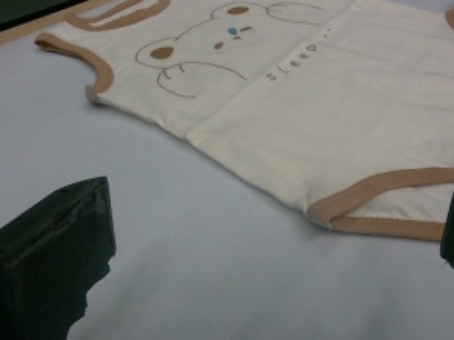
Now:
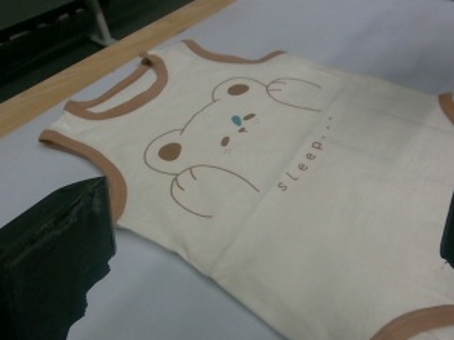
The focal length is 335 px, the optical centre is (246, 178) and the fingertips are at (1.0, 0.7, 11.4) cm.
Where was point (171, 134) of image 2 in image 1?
[165, 41]
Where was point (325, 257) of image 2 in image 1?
[308, 127]
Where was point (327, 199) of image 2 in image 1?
[316, 86]
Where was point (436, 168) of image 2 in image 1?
[437, 65]
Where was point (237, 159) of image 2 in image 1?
[228, 57]
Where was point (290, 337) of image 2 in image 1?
[259, 185]
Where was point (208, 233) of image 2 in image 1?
[189, 108]
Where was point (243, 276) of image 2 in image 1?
[219, 137]
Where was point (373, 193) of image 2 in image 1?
[366, 82]
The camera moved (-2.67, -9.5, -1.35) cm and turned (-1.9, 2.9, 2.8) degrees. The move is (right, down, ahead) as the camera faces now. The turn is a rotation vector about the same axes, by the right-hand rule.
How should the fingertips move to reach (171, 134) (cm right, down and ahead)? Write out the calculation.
Match in image 1: (165, 41)
Lens distortion: small
Corrected for the turn = (165, 41) rotated by (1.9, -2.9, -2.8) degrees = (138, 30)
Parallax in y = 30 - 134 = -104 px
Pixels from centre = 30 - 178 = -148 px
Depth = (focal length * move down - pixels from centre * move ahead) / parallax = (335 * (-9.5) - (-148) * (-1.35)) / (-104) = (-3182.5 - 199.8) / (-104) = -3382.3 / (-104) = 32.5 cm
Right of the camera = (x - centre x) * depth / focal length = (171 - 246) * 32.5 / 335 = -7.3 cm
Down from the camera = (y - centre y) * depth / focal length = (134 - 178) * 32.5 / 335 = -4.3 cm
Offset = (right, down, depth) - fingertips = (-7.3, -4.3, 32.5) - (1.0, 0.7, 11.4) = (-8.3, -5.0, 21.1) cm
Is that point where the fingertips would close? no
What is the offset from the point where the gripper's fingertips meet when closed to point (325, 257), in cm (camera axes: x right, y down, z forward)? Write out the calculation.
Match in image 1: (308, 127)
Lens distortion: small
Corrected for the turn = (308, 127) rotated by (1.9, -2.9, -2.8) degrees = (288, 113)
Parallax in y = 113 - 257 = -144 px
Pixels from centre = 113 - 178 = -65 px
Depth = (focal length * move down - pixels from centre * move ahead) / parallax = (335 * (-9.5) - (-65) * (-1.35)) / (-144) = (-3182.5 - 87.75) / (-144) = -3270.25 / (-144) = 22.7 cm
Right of the camera = (x - centre x) * depth / focal length = (325 - 246) * 22.7 / 335 = 5.4 cm
Down from the camera = (y - centre y) * depth / focal length = (257 - 178) * 22.7 / 335 = 5.4 cm
Offset = (right, down, depth) - fingertips = (5.4, 5.4, 22.7) - (1.0, 0.7, 11.4) = (4.4, 4.7, 11.3) cm
Is that point where the fingertips would close? no
